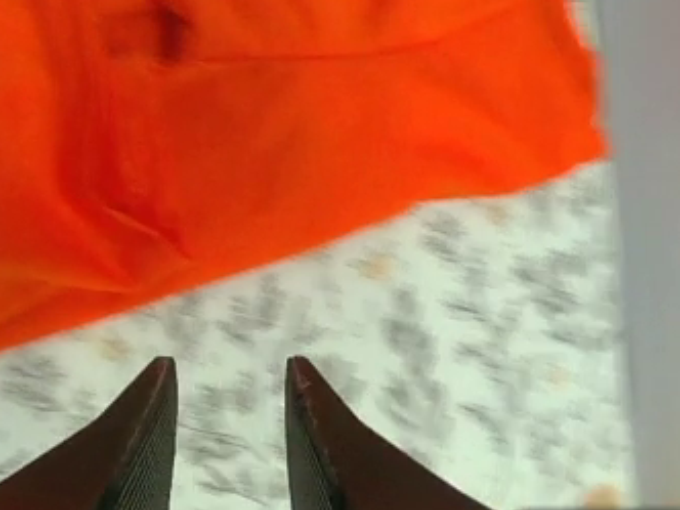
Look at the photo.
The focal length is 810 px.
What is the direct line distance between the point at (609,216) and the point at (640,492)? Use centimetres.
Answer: 17 cm
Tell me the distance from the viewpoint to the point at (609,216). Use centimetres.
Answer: 45 cm
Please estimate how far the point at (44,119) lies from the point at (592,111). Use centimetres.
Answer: 27 cm
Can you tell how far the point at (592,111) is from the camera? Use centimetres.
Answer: 42 cm
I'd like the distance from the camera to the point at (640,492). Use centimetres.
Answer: 49 cm
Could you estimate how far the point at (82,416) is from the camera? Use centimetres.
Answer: 31 cm
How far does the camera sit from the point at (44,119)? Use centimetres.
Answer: 28 cm
